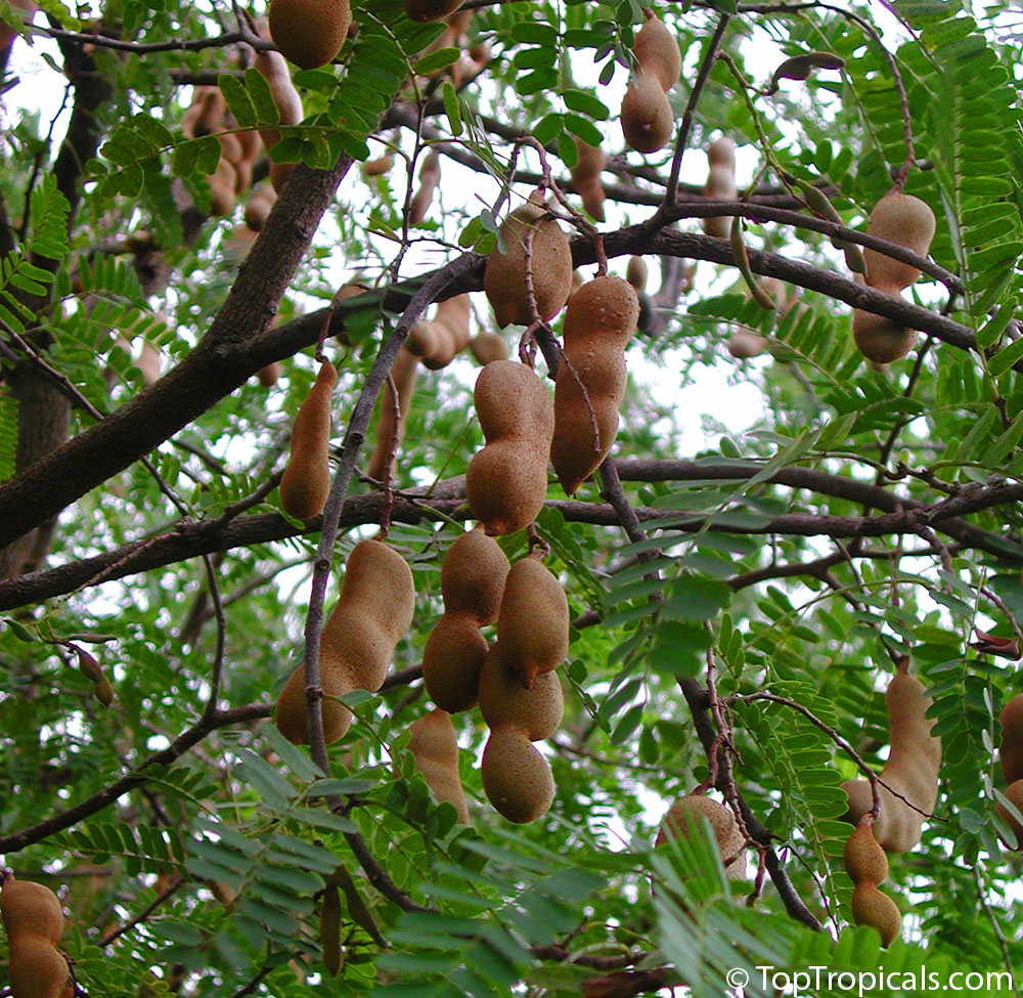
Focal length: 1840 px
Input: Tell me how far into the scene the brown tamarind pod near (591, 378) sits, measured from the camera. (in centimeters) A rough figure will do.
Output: Close to 68 centimeters.
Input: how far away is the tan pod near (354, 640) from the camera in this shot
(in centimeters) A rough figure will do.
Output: Roughly 66 centimeters.
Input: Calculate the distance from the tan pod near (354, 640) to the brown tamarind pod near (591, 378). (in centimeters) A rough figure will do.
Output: Roughly 13 centimeters in a straight line.
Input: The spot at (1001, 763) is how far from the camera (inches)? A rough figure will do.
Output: Estimated at 31 inches.
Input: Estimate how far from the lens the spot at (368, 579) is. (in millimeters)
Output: 689 millimeters, roughly.
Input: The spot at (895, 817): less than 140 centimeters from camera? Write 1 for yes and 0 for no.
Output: 1
